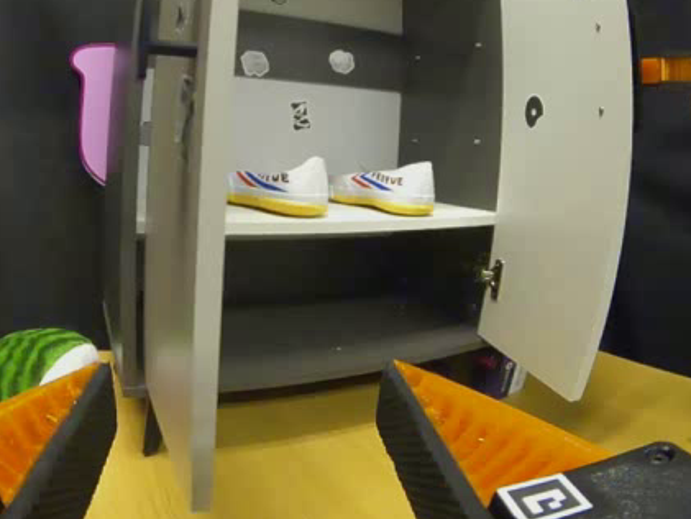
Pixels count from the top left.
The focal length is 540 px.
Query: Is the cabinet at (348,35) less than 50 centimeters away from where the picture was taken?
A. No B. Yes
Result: A.
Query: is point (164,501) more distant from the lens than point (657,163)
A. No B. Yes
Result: A.
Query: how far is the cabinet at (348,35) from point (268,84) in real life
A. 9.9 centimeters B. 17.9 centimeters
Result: B.
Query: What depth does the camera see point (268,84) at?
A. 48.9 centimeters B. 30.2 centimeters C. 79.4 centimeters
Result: C.
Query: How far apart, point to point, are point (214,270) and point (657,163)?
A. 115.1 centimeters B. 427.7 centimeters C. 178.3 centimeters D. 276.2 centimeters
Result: A.
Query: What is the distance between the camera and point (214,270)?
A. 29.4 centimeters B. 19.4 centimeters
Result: A.
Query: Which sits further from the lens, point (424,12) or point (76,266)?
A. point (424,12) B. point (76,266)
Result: B.
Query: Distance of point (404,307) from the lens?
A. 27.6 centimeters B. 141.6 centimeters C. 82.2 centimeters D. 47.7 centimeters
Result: C.
